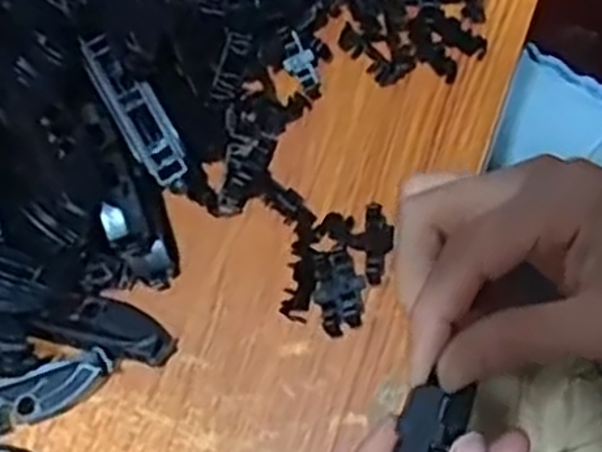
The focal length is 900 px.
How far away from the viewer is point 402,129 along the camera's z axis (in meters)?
0.40

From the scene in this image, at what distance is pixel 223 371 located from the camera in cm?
36.7

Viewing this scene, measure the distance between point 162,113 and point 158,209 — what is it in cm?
4.0

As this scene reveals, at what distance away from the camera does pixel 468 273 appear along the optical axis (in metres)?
0.26

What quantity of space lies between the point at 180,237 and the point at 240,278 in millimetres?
33

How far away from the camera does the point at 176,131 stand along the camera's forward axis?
378 millimetres

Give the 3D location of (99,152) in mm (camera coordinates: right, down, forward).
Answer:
(-78, -29, 364)

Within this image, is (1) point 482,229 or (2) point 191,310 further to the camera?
(2) point 191,310

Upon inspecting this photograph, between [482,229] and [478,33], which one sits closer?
[482,229]

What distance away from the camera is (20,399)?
0.36 meters

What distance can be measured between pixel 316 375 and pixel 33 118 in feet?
0.48

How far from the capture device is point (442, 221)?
0.892 ft

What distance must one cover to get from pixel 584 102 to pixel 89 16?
0.33 m

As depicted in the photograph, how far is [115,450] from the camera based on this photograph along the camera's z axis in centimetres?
36.0

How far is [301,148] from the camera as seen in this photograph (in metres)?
0.40

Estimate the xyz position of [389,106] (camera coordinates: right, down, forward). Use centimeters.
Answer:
(4.0, -5.4, 40.1)

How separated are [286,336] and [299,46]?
0.426 ft

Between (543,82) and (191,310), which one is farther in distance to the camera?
(543,82)

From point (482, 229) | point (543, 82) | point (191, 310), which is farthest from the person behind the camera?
point (543, 82)

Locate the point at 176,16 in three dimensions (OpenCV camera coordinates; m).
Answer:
(-0.052, -0.089, 0.384)

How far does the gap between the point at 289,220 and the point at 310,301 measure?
0.04m

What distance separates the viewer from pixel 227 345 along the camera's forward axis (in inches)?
14.58

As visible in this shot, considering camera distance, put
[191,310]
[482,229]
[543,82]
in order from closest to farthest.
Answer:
[482,229] → [191,310] → [543,82]
